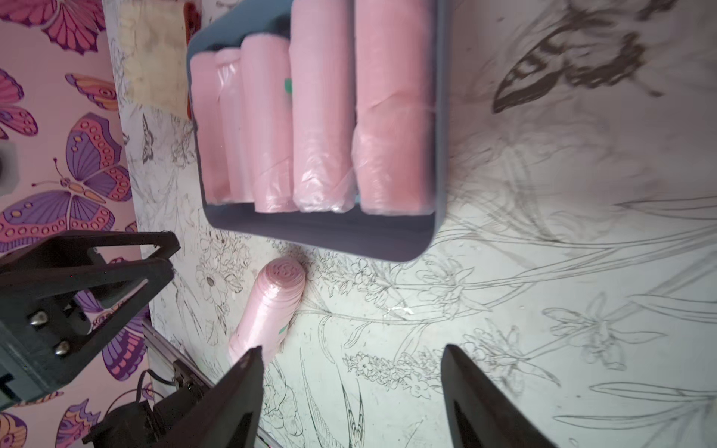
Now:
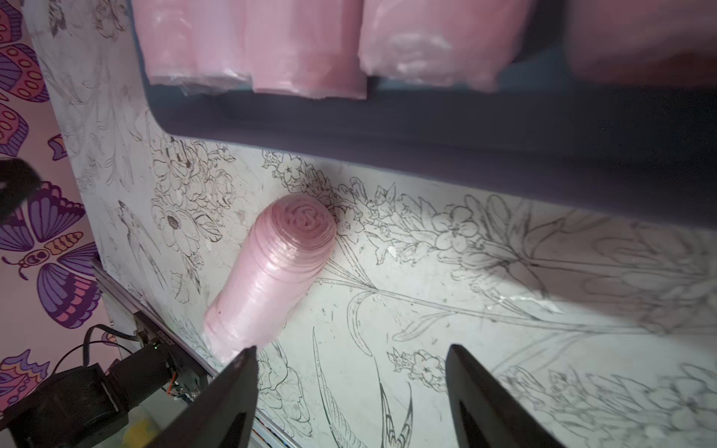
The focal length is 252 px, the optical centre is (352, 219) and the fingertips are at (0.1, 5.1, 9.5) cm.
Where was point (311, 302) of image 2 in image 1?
[297, 329]
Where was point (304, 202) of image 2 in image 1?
[285, 261]
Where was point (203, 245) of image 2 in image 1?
[229, 296]
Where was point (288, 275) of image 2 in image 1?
[274, 303]
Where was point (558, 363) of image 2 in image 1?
[420, 345]
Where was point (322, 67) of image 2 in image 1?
[281, 202]
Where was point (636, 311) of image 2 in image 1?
[439, 308]
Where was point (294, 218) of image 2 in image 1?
[278, 270]
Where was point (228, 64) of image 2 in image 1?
[247, 197]
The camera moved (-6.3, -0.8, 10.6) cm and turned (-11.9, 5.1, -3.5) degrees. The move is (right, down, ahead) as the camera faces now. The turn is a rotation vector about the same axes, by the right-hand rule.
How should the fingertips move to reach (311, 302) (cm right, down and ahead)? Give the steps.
Same point in image 1: (297, 329)
Lens distortion: small
Corrected for the turn = (297, 329) rotated by (11.9, -5.1, 3.5) degrees = (272, 269)
Shift in x = 272 − 311 = -39 px
Pixels from centre = 272 − 352 = -80 px
Depth = (focal length × move right − pixels from centre × move ahead) ÷ shift = (252 × (-6.3) − (-80) × 10.6) ÷ (-39) = (-1587.6 − (-848)) ÷ (-39) = -739.6 ÷ (-39) = 19.0 cm
Right of the camera ≈ -3.1 cm
Down from the camera ≈ 5.9 cm
From the fingertips = (right, down, depth) − fingertips = (-3.1, 5.9, 19.0) − (0.1, 5.1, 9.5) = (-3.2, 0.8, 9.5) cm
If I closed now, would that point be between the fingertips? no
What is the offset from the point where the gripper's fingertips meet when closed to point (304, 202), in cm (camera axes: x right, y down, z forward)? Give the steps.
Same point in image 1: (285, 261)
Lens distortion: small
Corrected for the turn = (285, 261) rotated by (11.9, -5.1, 3.5) degrees = (260, 204)
Shift in x = 260 − 304 = -44 px
Pixels from centre = 260 − 352 = -92 px
Depth = (focal length × move right − pixels from centre × move ahead) ÷ shift = (252 × (-6.3) − (-92) × 10.6) ÷ (-44) = (-1587.6 − (-975.2)) ÷ (-44) = -612.4 ÷ (-44) = 13.9 cm
Right of the camera = (x − centre x) × depth ÷ focal length = (304 − 352) × 13.9 ÷ 252 = -2.6 cm
Down from the camera = (y − centre y) × depth ÷ focal length = (202 − 219) × 13.9 ÷ 252 = -0.9 cm
From the fingertips = (right, down, depth) − fingertips = (-2.6, -0.9, 13.9) − (0.1, 5.1, 9.5) = (-2.7, -6.0, 4.4) cm
If I closed now, would that point be between the fingertips? no
